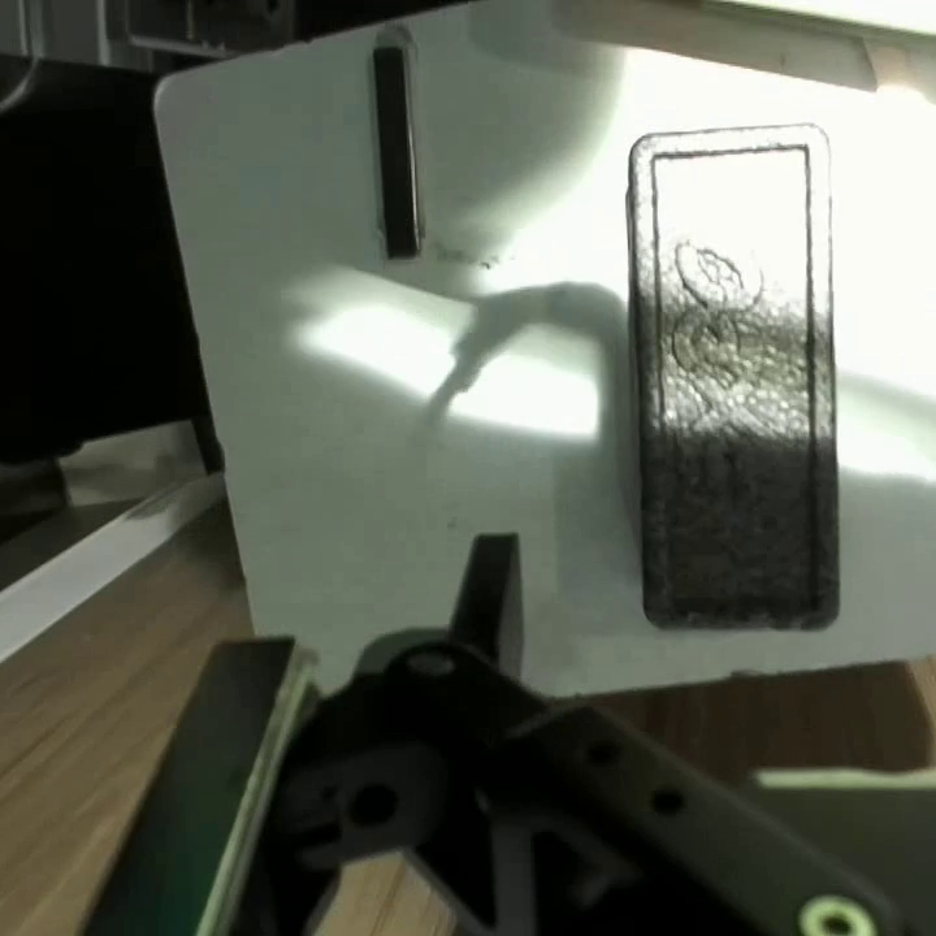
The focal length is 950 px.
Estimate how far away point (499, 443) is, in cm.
28.3
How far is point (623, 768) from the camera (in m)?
0.088
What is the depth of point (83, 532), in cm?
121.1
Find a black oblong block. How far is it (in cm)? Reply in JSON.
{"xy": [737, 391], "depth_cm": 25.2}
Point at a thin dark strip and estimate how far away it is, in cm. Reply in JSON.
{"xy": [399, 150], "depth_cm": 27.5}
